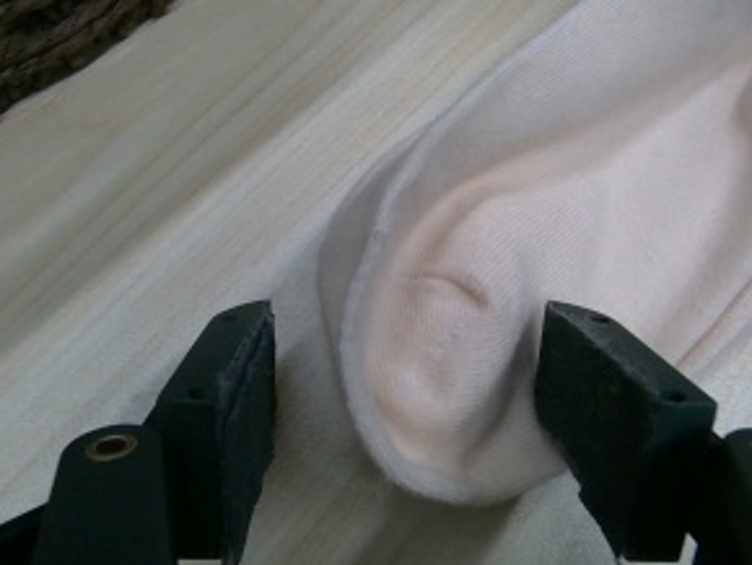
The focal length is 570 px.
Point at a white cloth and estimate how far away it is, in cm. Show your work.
Position in the image: (646, 172)
Edge pixels: (506, 65), (728, 339)
Size in the image = sqrt((728 - 506)**2 + (339 - 65)**2) = 353 px
True size ~ 7.2 cm
Depth = focal length * true size / size in the image = 570 * 7.2 / 353 = 11.6 cm
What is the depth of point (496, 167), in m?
0.109
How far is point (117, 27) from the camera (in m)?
0.137
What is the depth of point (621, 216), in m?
0.109
